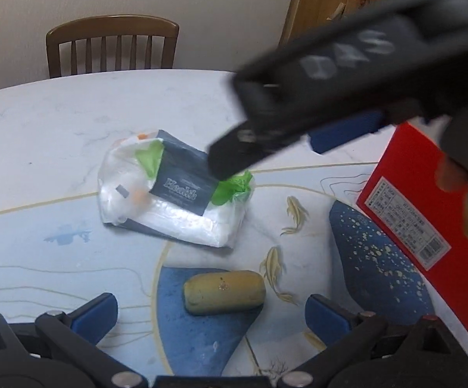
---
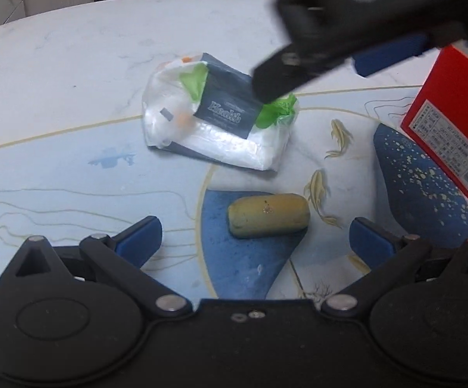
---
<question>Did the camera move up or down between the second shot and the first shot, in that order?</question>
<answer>Up.</answer>
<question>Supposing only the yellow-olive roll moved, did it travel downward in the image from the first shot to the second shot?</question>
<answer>No.</answer>
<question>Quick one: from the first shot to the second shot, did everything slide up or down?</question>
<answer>Up.</answer>
